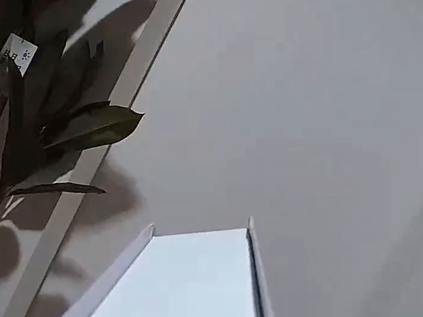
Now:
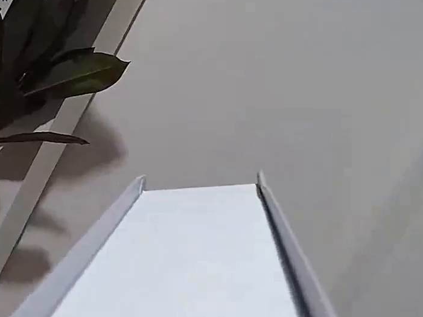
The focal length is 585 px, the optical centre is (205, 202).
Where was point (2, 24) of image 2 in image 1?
[22, 81]
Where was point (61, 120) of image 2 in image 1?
[79, 171]
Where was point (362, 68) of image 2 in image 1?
[369, 112]
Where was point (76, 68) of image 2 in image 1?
[93, 121]
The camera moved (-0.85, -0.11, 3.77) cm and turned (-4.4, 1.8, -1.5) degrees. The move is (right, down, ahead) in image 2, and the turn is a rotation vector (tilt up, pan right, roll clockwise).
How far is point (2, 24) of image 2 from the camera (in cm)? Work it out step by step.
Same point in image 1: (22, 81)
Lens distortion: small
Corrected for the turn = (22, 81) rotated by (4.4, -1.8, 1.5) degrees = (2, 27)
Parallax in y = 27 - 24 = 3 px, too small to triangulate
Depth by eye ≈ 115.6 cm
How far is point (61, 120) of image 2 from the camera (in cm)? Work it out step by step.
Same point in image 1: (79, 171)
Lens distortion: small
Corrected for the turn = (79, 171) rotated by (4.4, -1.8, 1.5) degrees = (60, 122)
Parallax in y = 122 - 120 = 2 px, too small to triangulate
Depth by eye ≈ 146.7 cm
